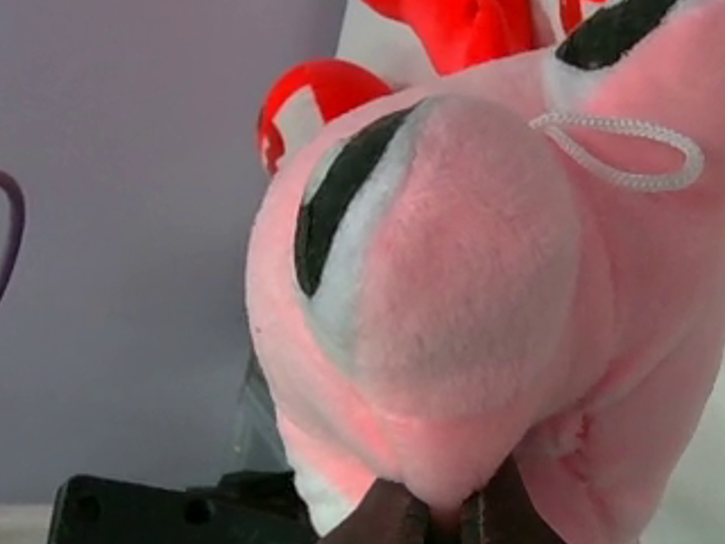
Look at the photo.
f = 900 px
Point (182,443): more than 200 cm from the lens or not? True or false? False.
